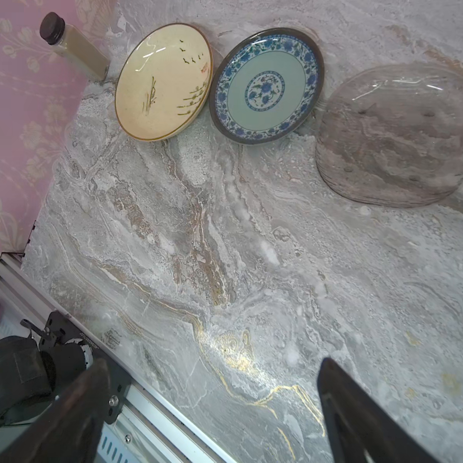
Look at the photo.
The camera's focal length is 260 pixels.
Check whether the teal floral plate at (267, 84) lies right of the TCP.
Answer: Yes
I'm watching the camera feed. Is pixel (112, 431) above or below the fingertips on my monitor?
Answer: Below
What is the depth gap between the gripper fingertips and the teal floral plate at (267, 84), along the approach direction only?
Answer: 334 millimetres
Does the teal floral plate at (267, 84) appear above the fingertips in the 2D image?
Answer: Yes
